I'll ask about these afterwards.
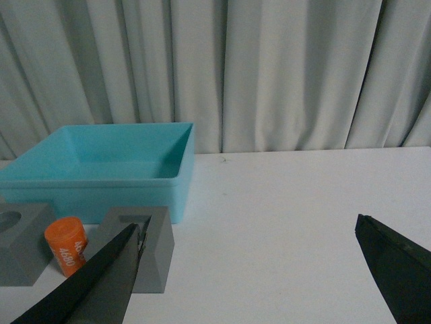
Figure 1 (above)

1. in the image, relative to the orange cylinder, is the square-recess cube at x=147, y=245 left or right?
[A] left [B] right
[B] right
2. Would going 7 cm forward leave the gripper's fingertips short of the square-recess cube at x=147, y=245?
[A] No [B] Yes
[B] Yes
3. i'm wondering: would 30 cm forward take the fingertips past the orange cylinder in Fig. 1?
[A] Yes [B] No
[A] Yes
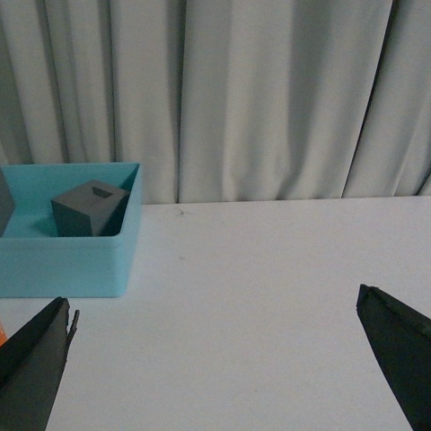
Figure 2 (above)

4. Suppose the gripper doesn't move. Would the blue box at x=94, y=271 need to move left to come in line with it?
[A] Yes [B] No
[B] No
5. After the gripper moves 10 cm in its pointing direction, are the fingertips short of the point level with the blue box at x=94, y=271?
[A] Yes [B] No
[A] Yes
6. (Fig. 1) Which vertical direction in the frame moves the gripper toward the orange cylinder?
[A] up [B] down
[B] down
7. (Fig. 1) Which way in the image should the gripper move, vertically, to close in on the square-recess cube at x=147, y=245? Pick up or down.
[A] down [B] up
[A] down
